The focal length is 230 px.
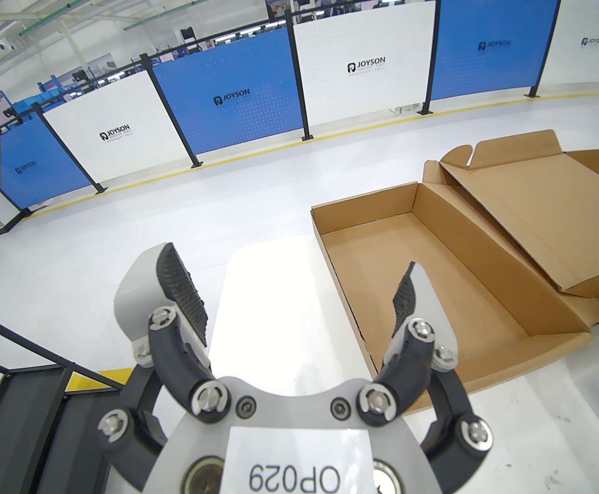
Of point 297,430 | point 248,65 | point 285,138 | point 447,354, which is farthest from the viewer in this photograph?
point 285,138

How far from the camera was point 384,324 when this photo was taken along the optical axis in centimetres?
29.1

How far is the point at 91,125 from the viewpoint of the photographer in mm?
2215

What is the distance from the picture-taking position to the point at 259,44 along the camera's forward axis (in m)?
2.013

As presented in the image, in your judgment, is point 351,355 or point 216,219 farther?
point 216,219

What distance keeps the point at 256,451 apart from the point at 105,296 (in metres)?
1.818

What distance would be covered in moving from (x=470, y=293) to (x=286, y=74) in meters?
2.667

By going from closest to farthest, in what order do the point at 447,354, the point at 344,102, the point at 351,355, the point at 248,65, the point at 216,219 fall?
the point at 447,354 < the point at 351,355 < the point at 216,219 < the point at 248,65 < the point at 344,102

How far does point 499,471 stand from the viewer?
0.574 feet

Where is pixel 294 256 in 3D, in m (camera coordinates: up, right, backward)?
(-0.009, 0.010, -0.414)

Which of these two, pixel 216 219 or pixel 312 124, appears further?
pixel 312 124

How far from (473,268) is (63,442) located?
51.65 inches

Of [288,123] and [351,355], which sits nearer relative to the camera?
[351,355]

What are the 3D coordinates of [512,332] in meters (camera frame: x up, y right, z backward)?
(-0.101, 0.276, -0.256)

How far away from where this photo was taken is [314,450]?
48 mm

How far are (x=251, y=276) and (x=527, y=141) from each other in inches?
23.48

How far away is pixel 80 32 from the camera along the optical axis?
8.240 ft

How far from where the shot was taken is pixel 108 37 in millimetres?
2637

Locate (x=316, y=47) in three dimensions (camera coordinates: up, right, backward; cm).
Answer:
(192.6, 26.3, -201.6)

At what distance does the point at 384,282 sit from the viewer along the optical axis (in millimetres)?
339

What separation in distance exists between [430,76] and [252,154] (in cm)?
208.0

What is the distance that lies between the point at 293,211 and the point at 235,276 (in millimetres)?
1320

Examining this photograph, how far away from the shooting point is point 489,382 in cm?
18.7
